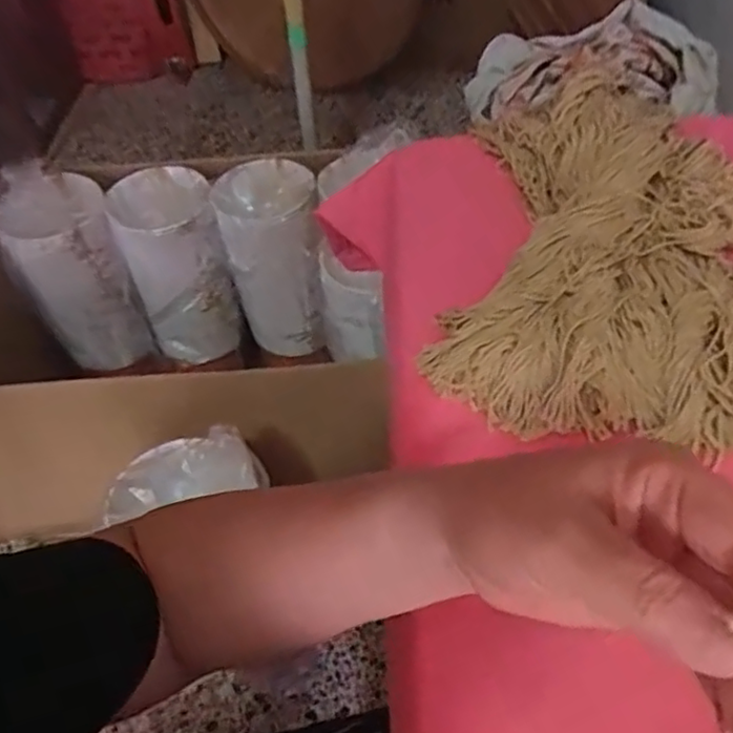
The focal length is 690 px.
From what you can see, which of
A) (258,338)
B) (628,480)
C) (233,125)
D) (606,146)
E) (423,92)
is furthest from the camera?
(423,92)

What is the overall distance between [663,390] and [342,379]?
20.43 inches

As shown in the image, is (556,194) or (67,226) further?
(67,226)

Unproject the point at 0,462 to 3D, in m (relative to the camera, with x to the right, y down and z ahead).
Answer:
(-0.501, 0.133, 0.959)

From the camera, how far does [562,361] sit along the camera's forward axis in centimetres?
40.9

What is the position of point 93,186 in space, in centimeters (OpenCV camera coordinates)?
(-42.6, -28.1, 111.6)

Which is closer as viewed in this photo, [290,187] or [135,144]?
[290,187]

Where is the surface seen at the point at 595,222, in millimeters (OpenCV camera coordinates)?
(154, -96, 461)

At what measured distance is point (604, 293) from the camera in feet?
1.385

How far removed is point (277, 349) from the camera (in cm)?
131.3

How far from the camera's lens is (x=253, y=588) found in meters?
0.294

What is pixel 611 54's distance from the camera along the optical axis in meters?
1.081

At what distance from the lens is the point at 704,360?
39.4 centimetres

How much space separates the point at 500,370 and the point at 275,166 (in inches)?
34.75

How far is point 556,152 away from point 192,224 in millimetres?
695

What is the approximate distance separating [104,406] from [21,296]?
1.385 feet

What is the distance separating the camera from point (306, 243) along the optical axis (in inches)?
44.96

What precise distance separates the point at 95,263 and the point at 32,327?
215 millimetres

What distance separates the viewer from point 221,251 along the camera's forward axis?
1.157 metres

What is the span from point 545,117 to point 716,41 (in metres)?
1.108

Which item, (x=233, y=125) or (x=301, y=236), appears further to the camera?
(x=233, y=125)

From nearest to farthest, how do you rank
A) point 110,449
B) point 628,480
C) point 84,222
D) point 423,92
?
point 628,480
point 110,449
point 84,222
point 423,92

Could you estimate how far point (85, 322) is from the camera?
123.0cm
